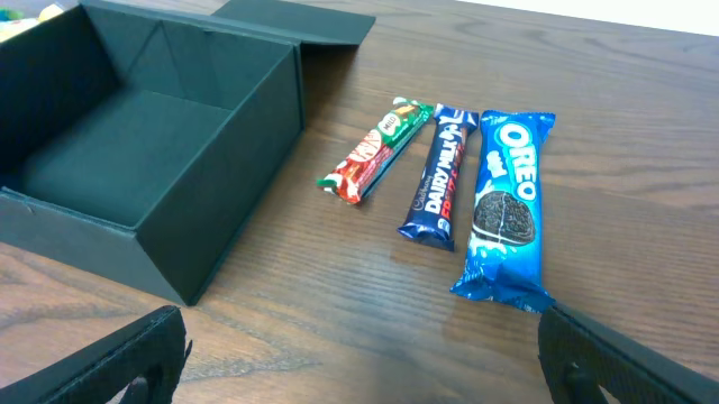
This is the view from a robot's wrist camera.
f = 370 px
How far must I push the gripper forward so the fingertips line up with the Milo bar near [353, 178] in centimetres?
=> 17.1cm
what's the side-to-side gap from the fingers to the Milo bar near [353, 178]
Report lengths in centimetres.
=> 0.3cm left
